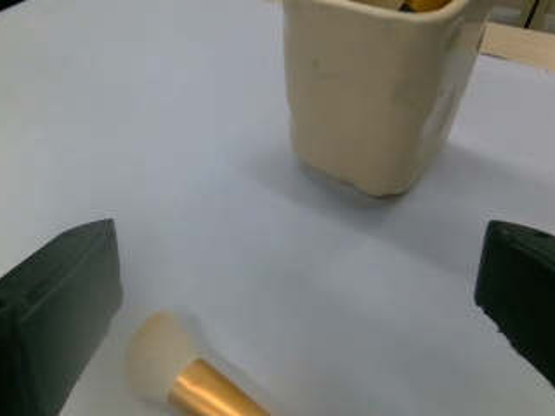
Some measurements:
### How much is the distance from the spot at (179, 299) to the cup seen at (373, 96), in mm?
138mm

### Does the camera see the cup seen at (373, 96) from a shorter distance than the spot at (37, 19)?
yes

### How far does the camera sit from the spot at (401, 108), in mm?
170mm

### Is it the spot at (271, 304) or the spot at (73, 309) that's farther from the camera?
the spot at (271, 304)

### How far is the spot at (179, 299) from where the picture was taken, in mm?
195mm

